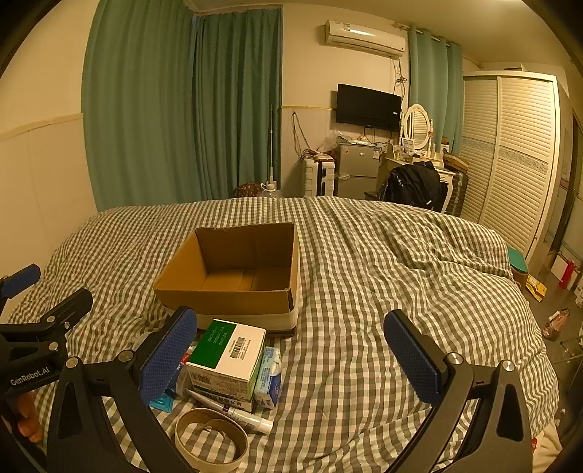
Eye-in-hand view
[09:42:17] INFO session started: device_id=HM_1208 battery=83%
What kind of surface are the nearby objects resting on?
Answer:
a bed with a striped sheet
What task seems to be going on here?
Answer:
packing items into a box
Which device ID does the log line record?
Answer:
HM_1208
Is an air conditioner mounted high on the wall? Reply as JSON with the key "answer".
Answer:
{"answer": "yes"}
Quick one: depth of the green-and-white carton at (228, 354)? Roughly is fine.
Answer:
231 mm.
